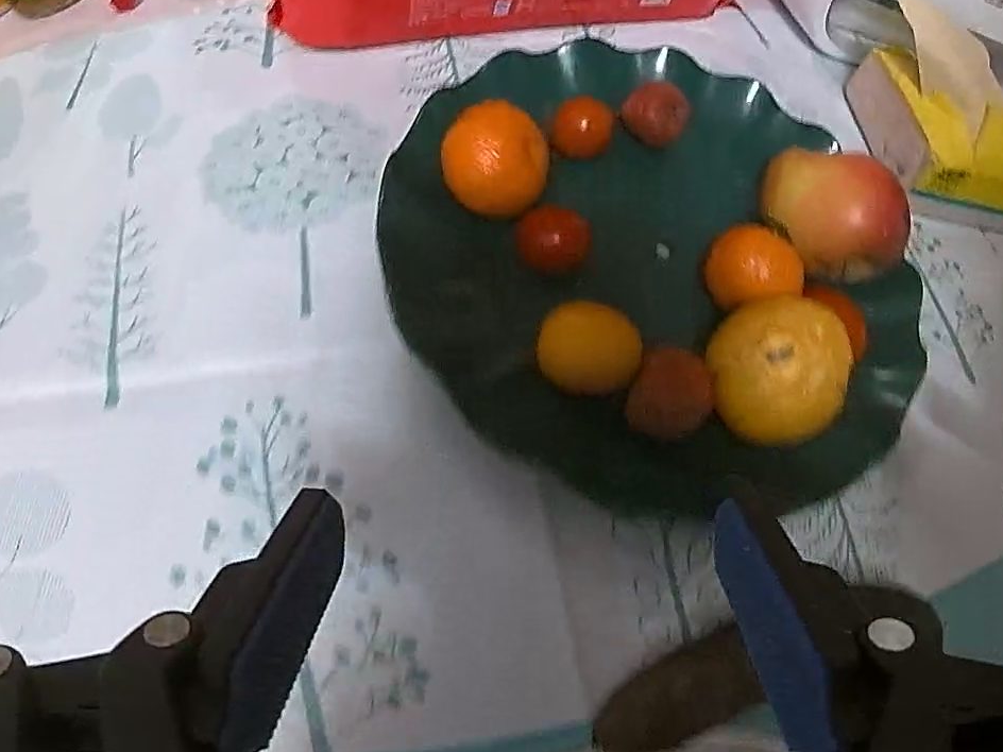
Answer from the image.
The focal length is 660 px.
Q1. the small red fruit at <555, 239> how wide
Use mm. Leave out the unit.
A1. 29

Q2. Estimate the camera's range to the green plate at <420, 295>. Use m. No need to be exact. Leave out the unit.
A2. 0.23

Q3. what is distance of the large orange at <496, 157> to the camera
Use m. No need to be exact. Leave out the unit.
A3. 0.24

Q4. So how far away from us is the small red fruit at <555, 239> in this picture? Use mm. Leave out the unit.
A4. 246

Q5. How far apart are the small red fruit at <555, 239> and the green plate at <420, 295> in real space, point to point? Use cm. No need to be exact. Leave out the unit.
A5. 6

